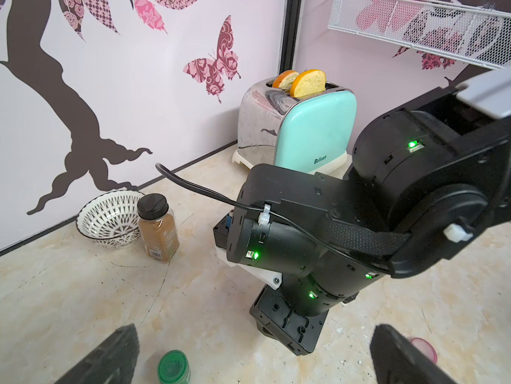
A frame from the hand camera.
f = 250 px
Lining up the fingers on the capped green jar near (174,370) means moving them 8.7 centimetres to the left and 19.5 centimetres down.
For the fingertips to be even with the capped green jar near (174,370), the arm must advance 10.3 centimetres.
